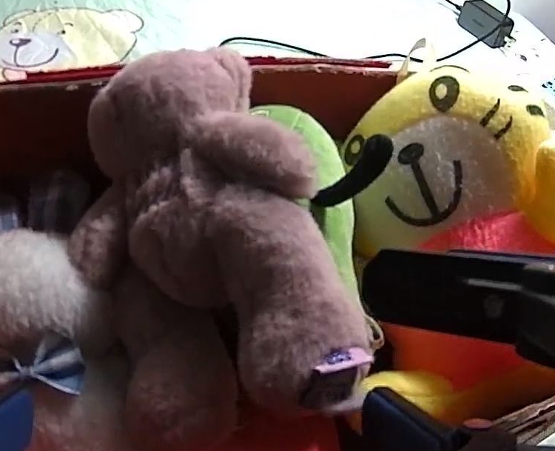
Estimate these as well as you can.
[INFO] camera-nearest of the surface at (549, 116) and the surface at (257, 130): surface at (257, 130)
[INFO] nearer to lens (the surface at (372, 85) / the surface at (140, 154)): surface at (140, 154)
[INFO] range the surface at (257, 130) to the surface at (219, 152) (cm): 1.5
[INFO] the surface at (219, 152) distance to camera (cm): 18.8
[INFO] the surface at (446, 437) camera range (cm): 9.7
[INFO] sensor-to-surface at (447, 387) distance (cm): 21.7
